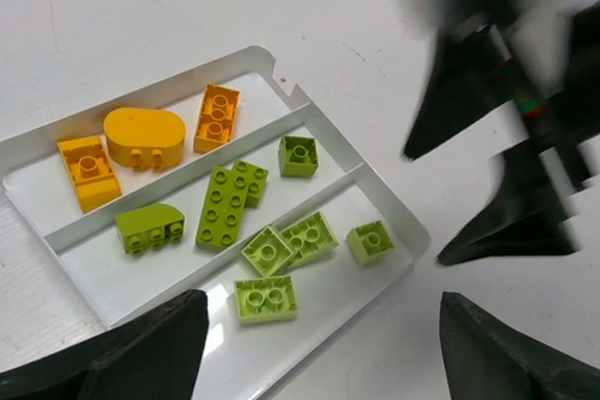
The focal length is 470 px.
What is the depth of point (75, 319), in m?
0.341
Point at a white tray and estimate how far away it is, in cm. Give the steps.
Location: (247, 358)
Opposite edges: (123, 95), (317, 345)
Span in the image = sqrt((317 - 123)^2 + (345 - 95)^2) = 316 px
Physical span: about 26.6 cm
Distance from the camera = focal length * physical span / span in the image = 470 * 26.6 / 316 = 39.6 cm
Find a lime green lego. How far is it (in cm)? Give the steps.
Location: (147, 227)
Opposite edges: (119, 237), (183, 218)
Span in the image = sqrt((183 - 119)^2 + (237 - 218)^2) = 67 px
Physical span: about 4.8 cm
Distance from the camera = focal length * physical span / span in the image = 470 * 4.8 / 67 = 33.7 cm
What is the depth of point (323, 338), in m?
0.392
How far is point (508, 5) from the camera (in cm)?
17.8
